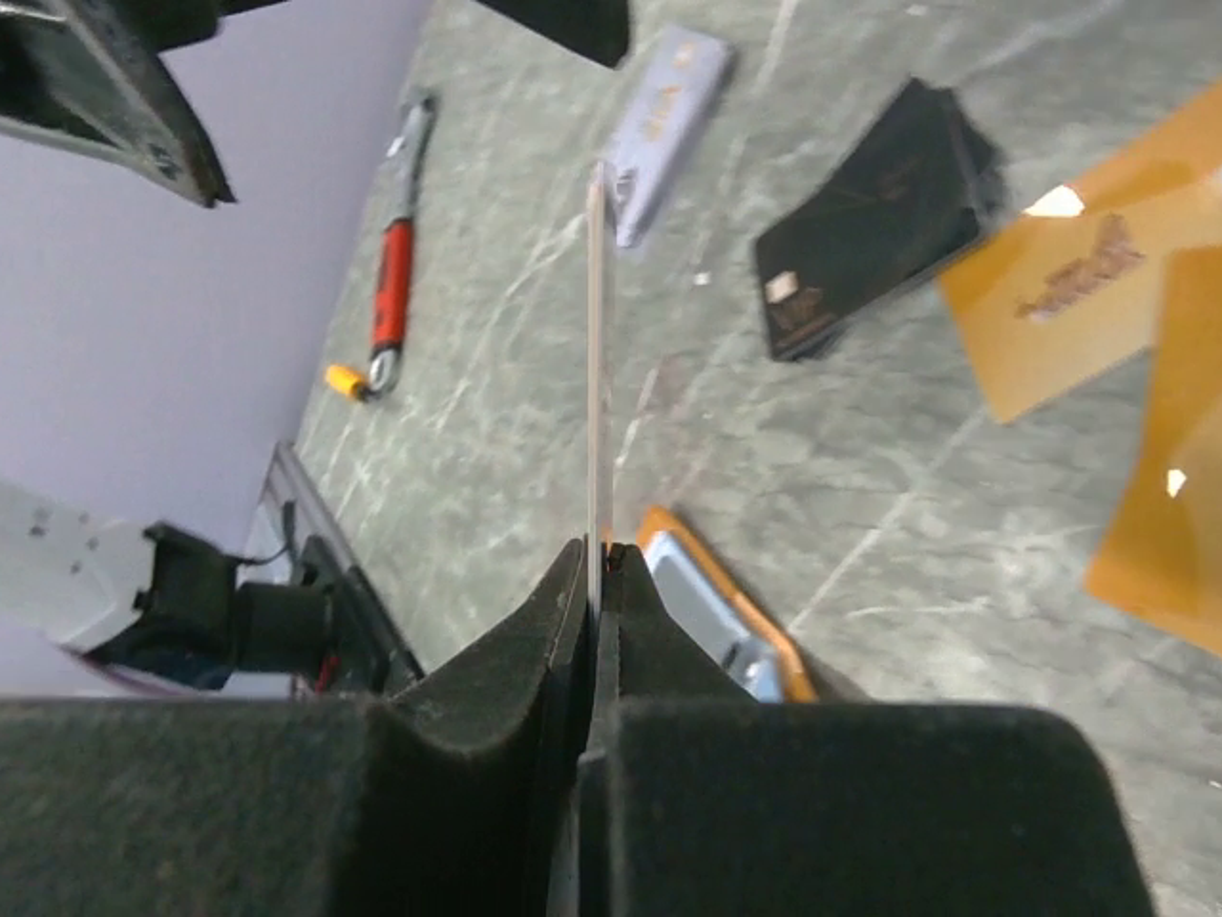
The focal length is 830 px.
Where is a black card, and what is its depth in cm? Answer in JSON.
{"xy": [904, 205], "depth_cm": 26.4}
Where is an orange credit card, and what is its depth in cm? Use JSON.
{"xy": [1207, 182], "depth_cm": 19.6}
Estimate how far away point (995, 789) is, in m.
0.031
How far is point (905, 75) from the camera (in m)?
0.277
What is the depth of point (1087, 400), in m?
0.210
